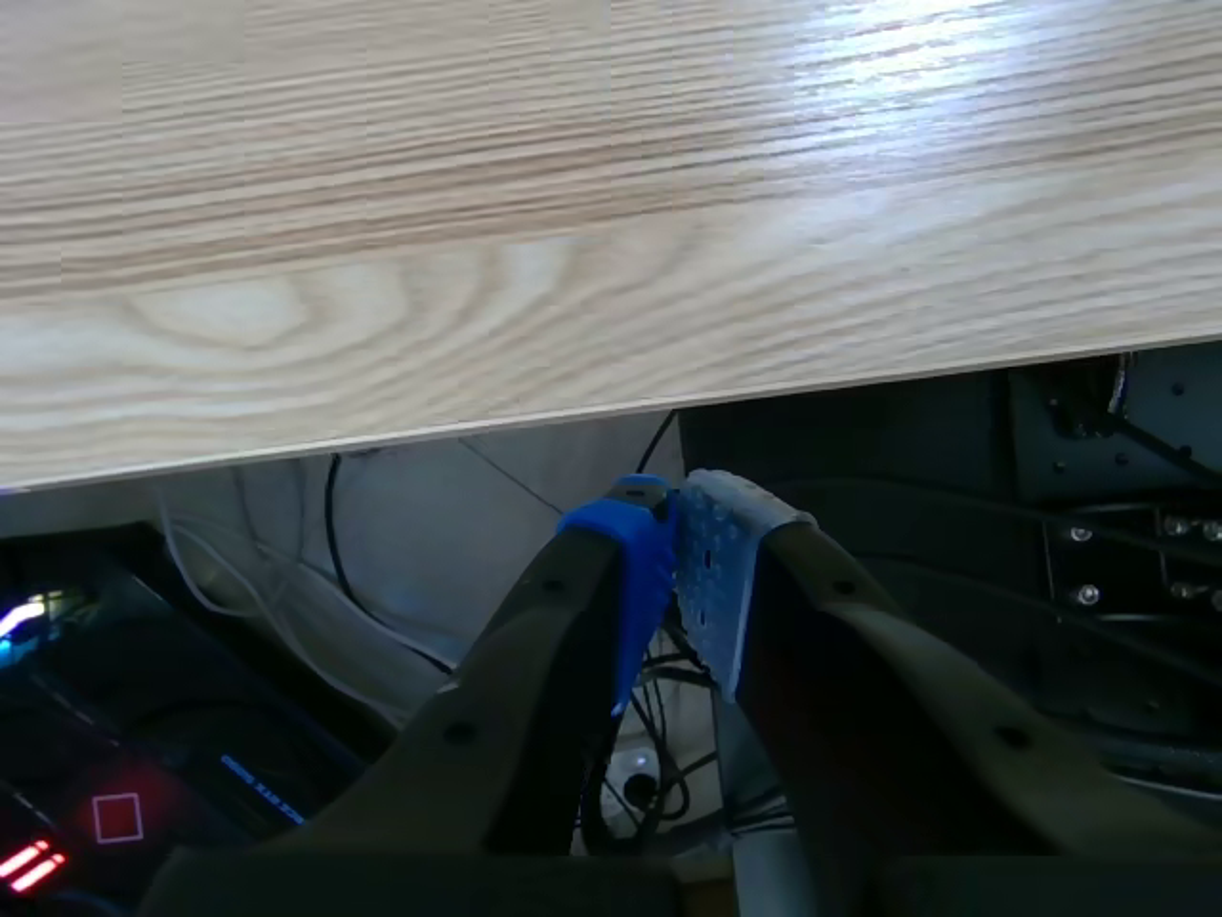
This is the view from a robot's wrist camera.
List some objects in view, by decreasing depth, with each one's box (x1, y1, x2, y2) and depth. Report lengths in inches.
black cable: [630, 695, 691, 821], 33.7 in
black cable: [768, 476, 1222, 567], 14.6 in
black cable: [855, 554, 1222, 690], 14.0 in
black cable: [1058, 392, 1222, 489], 14.0 in

